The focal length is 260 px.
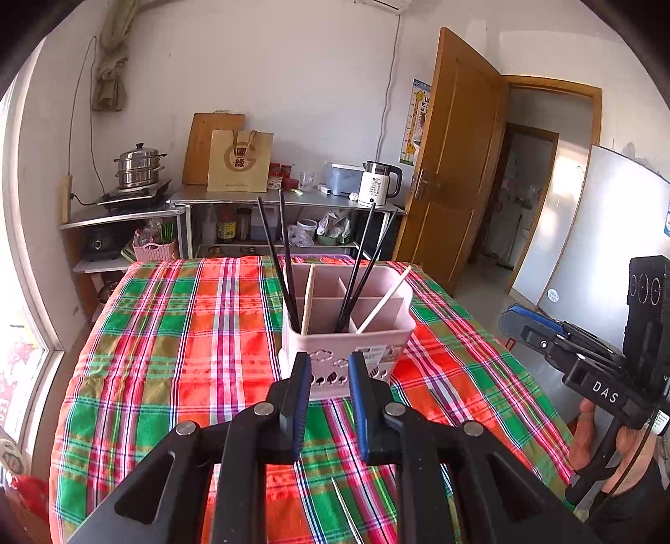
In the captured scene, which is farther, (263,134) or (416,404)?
(263,134)

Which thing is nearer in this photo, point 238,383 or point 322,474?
point 322,474

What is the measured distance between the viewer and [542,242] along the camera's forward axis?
203.5 cm

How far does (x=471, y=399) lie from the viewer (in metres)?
0.33

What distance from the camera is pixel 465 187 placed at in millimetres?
1451

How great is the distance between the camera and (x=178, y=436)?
0.06 meters

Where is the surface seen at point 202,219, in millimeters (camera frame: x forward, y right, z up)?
(1271, -724, 412)

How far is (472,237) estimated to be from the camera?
69.53 inches

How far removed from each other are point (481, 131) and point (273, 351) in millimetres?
1821

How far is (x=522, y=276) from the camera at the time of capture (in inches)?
92.36

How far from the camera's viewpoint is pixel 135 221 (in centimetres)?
98.4

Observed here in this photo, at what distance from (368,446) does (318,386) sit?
0.814 feet

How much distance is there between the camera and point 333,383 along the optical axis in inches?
11.99

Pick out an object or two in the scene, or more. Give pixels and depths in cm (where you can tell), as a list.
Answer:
- paper bag (239, 161): 108.8 cm
- pink divided utensil holder (344, 356)
- plaid tablecloth (176, 335): 34.3 cm
- wooden door (457, 159): 129.1 cm
- steamer pot (138, 172): 87.1 cm
- loose pale chopstick (346, 511): 18.7 cm

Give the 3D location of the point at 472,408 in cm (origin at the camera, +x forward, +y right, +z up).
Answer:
(31.7, 21.0, -17.2)

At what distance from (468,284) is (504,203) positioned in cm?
160.0

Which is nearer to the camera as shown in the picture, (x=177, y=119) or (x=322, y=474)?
(x=322, y=474)

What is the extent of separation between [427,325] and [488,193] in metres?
1.71
